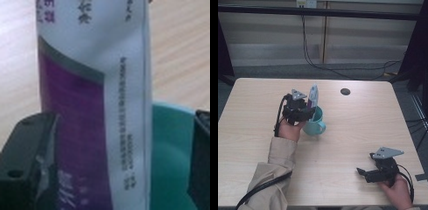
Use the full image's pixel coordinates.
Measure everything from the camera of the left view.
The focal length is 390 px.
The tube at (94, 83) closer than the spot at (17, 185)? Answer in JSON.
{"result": false}

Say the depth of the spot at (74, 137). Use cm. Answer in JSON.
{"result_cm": 9.8}

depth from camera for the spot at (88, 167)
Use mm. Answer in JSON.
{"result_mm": 110}

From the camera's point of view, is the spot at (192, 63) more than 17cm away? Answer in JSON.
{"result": true}

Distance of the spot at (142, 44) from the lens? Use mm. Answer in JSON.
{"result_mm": 115}

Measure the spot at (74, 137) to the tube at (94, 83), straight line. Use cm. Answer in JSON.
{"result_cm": 2.0}

